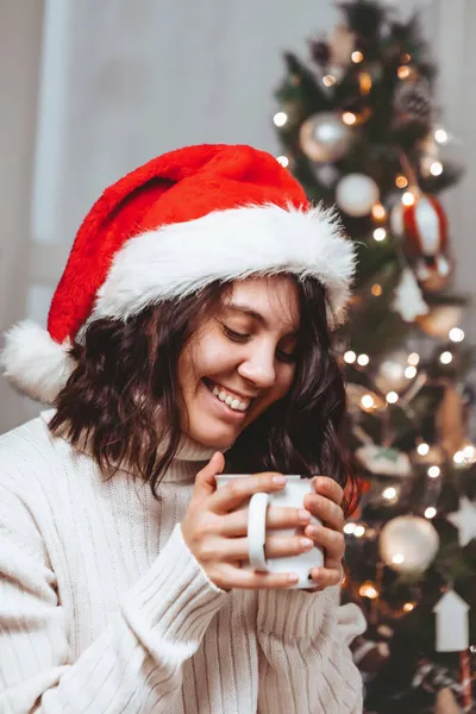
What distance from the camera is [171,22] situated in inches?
95.4

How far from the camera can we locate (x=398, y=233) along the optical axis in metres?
2.21

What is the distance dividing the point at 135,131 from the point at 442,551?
1.35 meters

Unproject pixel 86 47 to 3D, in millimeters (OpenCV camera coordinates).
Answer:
(-394, -805, 2295)

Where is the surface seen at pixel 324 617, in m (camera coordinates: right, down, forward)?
(0.11, 0.32, 1.09)

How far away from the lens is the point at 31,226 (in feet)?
6.79

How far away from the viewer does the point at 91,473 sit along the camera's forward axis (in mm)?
1076

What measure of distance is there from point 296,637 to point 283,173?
1.94 ft

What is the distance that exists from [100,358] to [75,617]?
12.2 inches

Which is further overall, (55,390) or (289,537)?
(55,390)

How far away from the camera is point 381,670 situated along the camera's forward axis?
2193mm

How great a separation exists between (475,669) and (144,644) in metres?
1.60

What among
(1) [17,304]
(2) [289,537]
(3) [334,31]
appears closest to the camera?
(2) [289,537]

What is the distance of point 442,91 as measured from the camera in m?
2.66

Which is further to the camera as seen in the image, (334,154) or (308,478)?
(334,154)

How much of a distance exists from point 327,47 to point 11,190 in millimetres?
925

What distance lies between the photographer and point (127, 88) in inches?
92.8

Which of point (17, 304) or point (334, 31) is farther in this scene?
point (334, 31)

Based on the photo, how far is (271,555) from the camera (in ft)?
2.72

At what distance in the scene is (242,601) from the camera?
3.63 feet

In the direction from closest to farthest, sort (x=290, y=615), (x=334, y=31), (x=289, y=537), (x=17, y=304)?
(x=289, y=537) < (x=290, y=615) < (x=17, y=304) < (x=334, y=31)

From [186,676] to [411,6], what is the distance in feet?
6.97

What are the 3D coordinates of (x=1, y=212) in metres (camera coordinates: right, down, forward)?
(-0.50, -0.31, 1.88)
